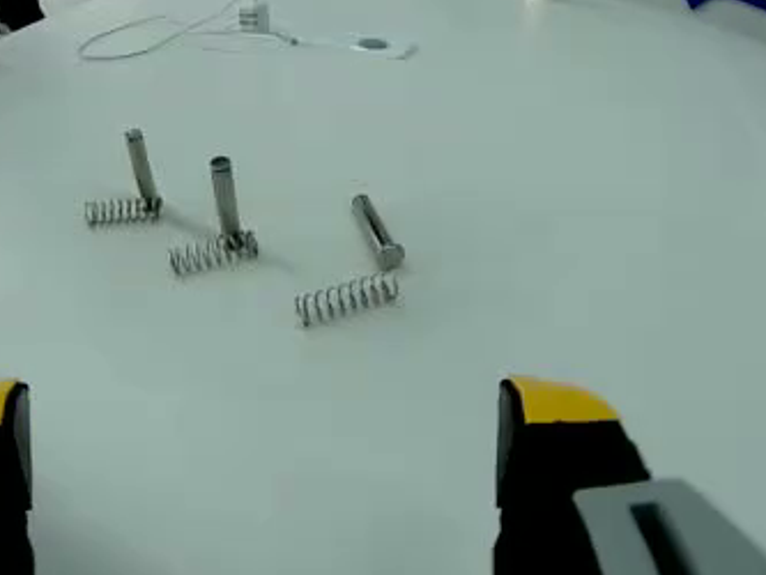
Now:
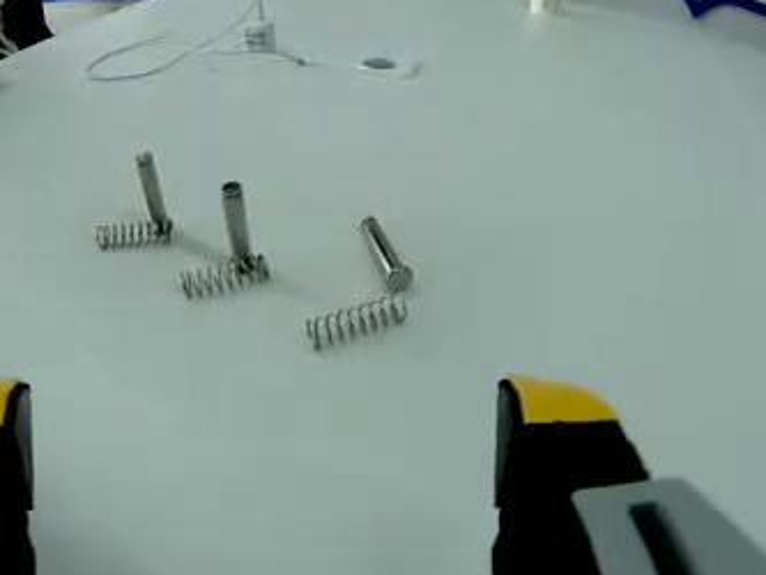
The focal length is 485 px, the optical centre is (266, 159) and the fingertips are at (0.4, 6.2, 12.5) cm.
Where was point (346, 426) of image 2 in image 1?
[337, 408]
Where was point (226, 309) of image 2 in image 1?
[216, 288]
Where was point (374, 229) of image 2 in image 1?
[366, 206]
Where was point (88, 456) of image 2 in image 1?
[86, 450]
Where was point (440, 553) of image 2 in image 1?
[438, 550]
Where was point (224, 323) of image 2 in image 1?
[214, 303]
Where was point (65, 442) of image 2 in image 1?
[63, 439]
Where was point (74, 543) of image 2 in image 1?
[73, 540]
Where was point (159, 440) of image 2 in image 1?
[148, 423]
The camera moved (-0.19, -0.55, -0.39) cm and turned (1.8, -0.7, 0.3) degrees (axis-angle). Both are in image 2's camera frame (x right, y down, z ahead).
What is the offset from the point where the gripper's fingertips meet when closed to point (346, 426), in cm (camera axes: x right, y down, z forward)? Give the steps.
Match in image 1: (337, 408)
Lens distortion: too large to triangulate
Depth ~ 19.2 cm
Right of the camera ~ 3.6 cm
Down from the camera ~ 12.0 cm
Offset = (right, down, depth) - fingertips = (3.6, 12.0, 19.2) - (0.4, 6.2, 12.5) = (3.2, 5.8, 6.7) cm
Between the fingers? no
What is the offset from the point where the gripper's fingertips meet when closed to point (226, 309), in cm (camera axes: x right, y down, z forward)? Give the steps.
Match in image 1: (216, 288)
Lens distortion: small
Without the rotation = (216, 288) rotated by (-1.8, 0.7, -0.3) degrees = (222, 305)
Shift in x = 222 - 226 = -4 px, too small to triangulate
Depth ~ 26.3 cm
Right of the camera ~ -2.3 cm
Down from the camera ~ 8.4 cm
Offset = (right, down, depth) - fingertips = (-2.3, 8.4, 26.3) - (0.4, 6.2, 12.5) = (-2.7, 2.2, 13.8) cm
Between the fingers? no
